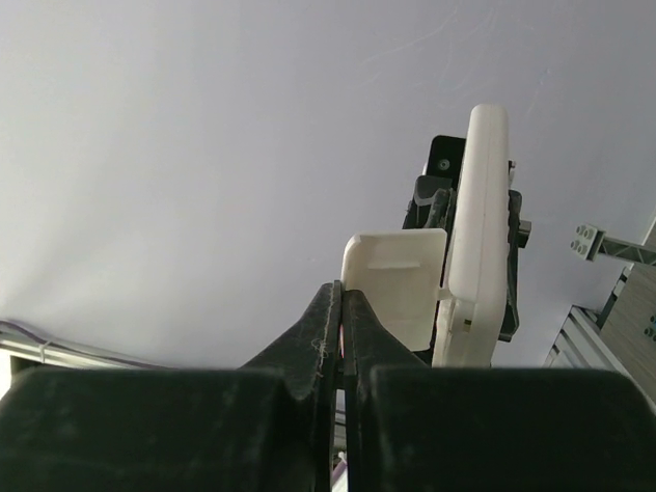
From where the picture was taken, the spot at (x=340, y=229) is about 66.7 centimetres away.
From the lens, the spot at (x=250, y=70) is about 59.8 centimetres away.
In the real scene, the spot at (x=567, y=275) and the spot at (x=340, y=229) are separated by 34.4 centimetres, point to point.
